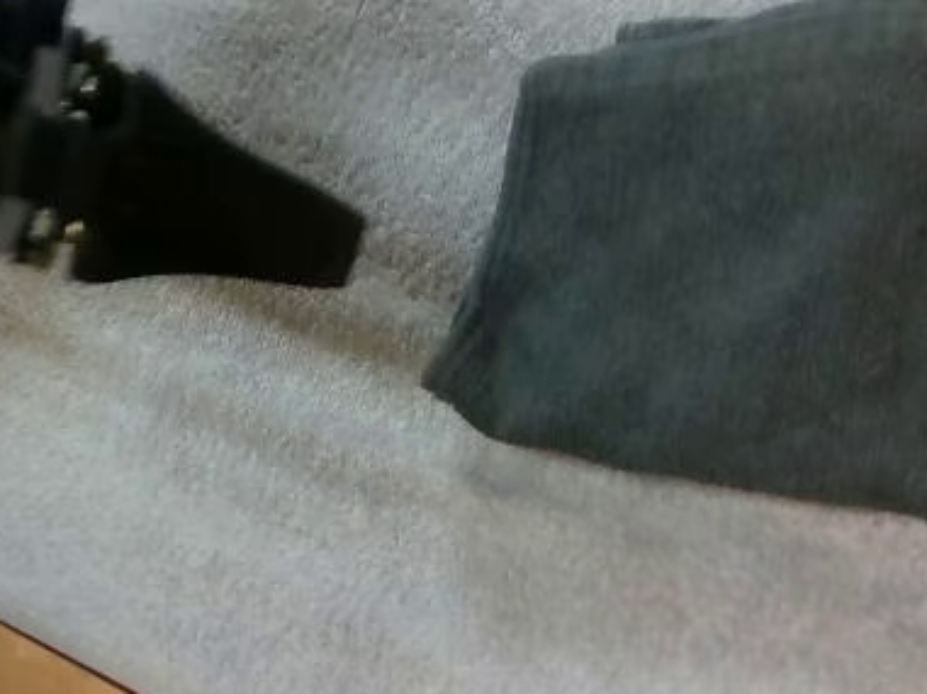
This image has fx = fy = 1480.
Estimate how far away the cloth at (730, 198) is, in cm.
46.3
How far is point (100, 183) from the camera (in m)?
0.360
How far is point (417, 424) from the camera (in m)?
0.509
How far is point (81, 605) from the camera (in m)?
0.560
